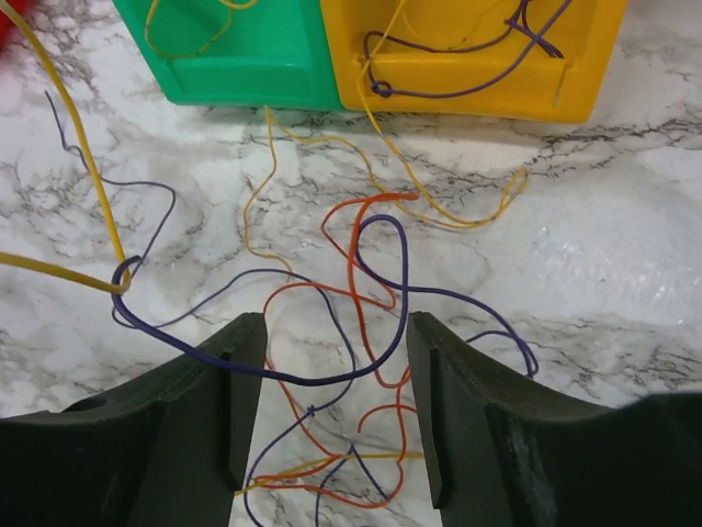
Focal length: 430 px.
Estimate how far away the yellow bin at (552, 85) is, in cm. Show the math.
True span ≈ 11.8 cm
Edge pixels: (332, 61), (607, 61)
Span in the image = 607 − 332 = 275 px
Distance from the camera = focal length × true span / span in the image = 430 × 11.8 / 275 = 18.5 cm
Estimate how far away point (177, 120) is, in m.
0.305
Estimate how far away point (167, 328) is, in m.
0.296
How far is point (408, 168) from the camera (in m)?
0.249
